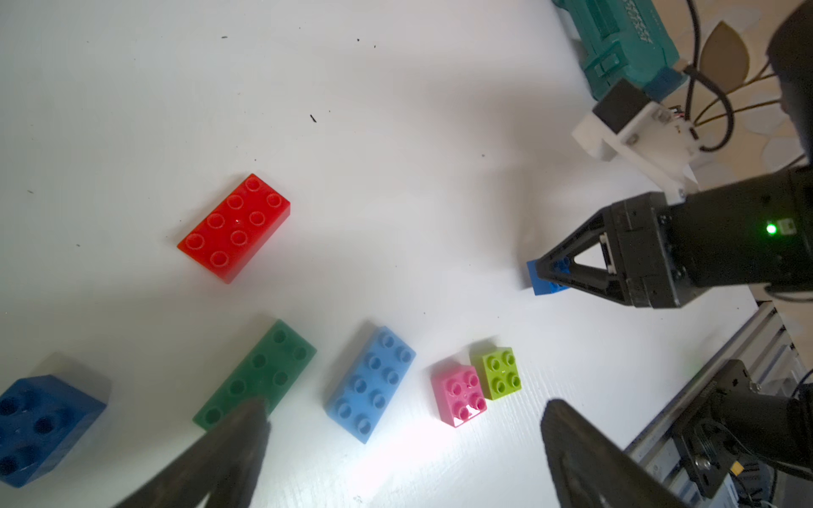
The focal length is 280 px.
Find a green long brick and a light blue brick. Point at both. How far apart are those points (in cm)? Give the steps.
Green long brick: at (257, 373), depth ≈ 16.5 cm
Light blue brick: at (371, 382), depth ≈ 19.0 cm
Gap across the image ≈ 6.6 cm
Depth gap = 19.0 - 16.5 = 2.5 cm
Distance = sqrt(gap across the image^2 + depth gap^2) = sqrt(6.6^2 + 2.5^2) = 7.1 cm
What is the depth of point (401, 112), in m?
0.28
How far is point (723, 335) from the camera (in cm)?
40.5
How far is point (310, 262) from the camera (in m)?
0.21
